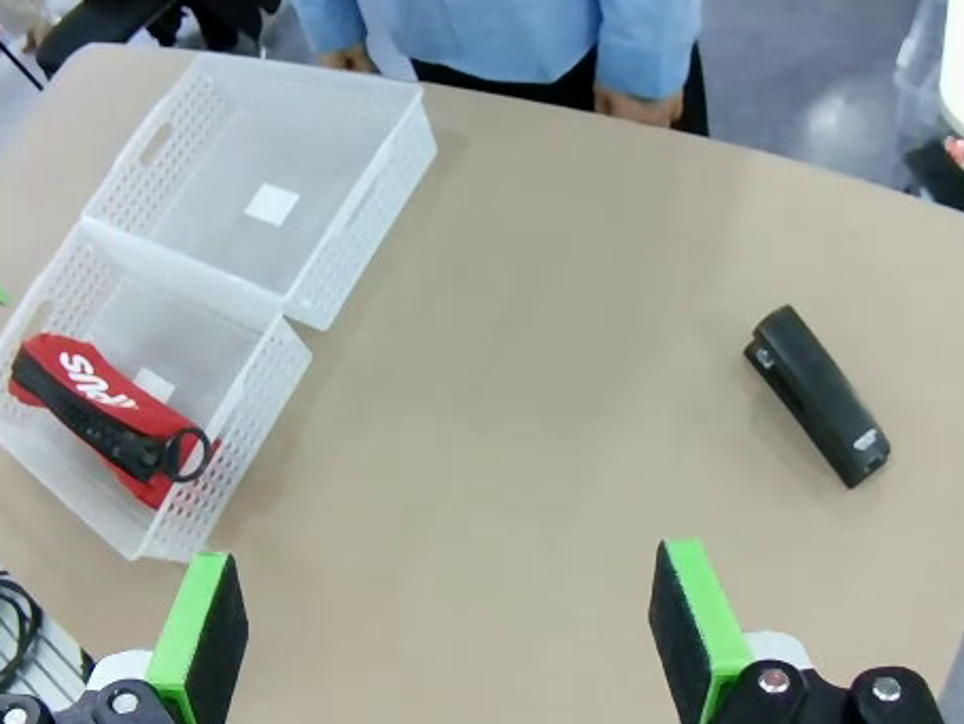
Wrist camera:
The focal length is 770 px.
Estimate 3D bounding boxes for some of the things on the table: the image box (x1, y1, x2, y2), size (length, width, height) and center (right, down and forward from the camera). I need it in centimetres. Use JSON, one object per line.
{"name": "black stapler", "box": [745, 306, 890, 488], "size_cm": [11.1, 3.9, 5.0], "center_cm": [20.9, 2.7, 45.3]}

